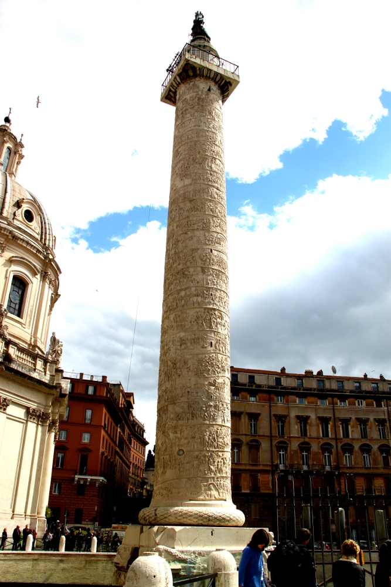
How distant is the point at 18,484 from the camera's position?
20234mm

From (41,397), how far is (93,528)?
44.9 feet

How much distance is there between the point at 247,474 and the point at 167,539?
90.8 ft

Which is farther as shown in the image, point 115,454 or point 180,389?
point 115,454

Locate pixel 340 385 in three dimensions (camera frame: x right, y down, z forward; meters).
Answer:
(12.11, 7.64, 39.84)

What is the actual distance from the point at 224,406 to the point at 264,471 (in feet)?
88.6

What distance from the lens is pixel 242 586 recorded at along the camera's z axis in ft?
16.5

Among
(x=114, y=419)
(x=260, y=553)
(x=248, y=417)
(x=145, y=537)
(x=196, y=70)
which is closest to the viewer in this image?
(x=260, y=553)

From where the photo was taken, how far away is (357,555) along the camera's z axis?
4.76m

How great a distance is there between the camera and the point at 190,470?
30.4 feet

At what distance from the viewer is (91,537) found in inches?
766

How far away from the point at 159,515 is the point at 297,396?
30.6 meters

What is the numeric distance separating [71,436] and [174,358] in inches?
1135

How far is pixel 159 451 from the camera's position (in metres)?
9.95

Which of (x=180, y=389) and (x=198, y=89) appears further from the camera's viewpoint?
(x=198, y=89)

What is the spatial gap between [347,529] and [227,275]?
585cm

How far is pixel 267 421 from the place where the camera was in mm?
36344

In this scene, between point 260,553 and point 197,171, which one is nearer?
point 260,553

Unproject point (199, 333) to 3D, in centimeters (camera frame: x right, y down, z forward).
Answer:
(9, 86, 1035)

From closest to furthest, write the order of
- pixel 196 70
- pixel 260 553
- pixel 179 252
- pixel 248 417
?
pixel 260 553 → pixel 179 252 → pixel 196 70 → pixel 248 417

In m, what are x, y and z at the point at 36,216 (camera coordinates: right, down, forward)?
(-8.93, -4.32, 26.78)

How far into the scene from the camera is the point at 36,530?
66.0 feet

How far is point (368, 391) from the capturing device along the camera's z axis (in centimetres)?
3903
